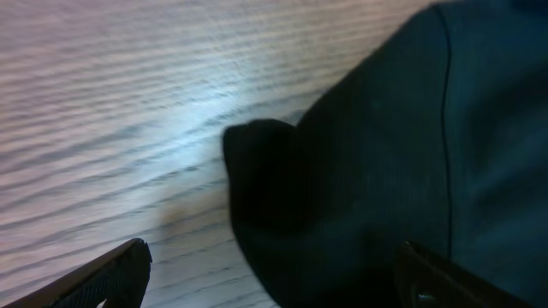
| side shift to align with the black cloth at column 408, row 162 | 7 cm right |
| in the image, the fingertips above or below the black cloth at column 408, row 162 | below |
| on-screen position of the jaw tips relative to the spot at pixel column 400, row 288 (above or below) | above |
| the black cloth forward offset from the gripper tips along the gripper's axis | 5 cm |
